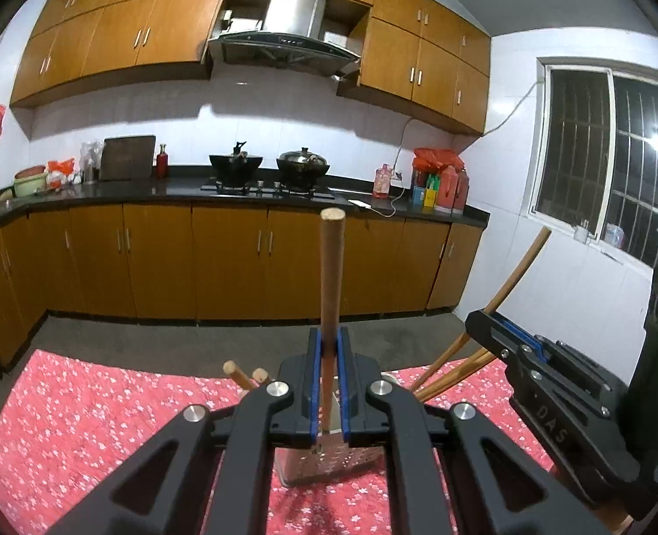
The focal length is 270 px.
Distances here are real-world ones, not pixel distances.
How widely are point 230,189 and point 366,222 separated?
2.494ft

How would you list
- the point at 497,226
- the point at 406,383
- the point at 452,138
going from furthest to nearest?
the point at 452,138 > the point at 497,226 > the point at 406,383

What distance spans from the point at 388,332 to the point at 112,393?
5.355 ft

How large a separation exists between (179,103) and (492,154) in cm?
226.8

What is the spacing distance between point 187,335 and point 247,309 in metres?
0.39

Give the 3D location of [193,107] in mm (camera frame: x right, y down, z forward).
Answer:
(-891, -1053, 1384)

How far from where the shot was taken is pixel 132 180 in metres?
1.35

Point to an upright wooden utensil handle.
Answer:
(331, 269)

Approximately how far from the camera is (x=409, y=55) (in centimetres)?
129.9

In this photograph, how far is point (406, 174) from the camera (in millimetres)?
2049

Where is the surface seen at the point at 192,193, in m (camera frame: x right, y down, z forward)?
(-0.668, -0.365, 1.163)

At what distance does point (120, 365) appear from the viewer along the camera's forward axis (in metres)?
0.98

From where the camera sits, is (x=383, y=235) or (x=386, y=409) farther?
(x=383, y=235)

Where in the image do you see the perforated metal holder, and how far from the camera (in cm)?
[330,465], 24.9 cm

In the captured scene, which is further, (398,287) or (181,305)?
(398,287)

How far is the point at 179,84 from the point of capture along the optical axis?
1279 mm

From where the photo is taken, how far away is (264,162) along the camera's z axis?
169.2 centimetres

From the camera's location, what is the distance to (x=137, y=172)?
136.8 centimetres

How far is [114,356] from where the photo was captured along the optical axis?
1008 millimetres

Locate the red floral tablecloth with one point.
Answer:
(88, 414)
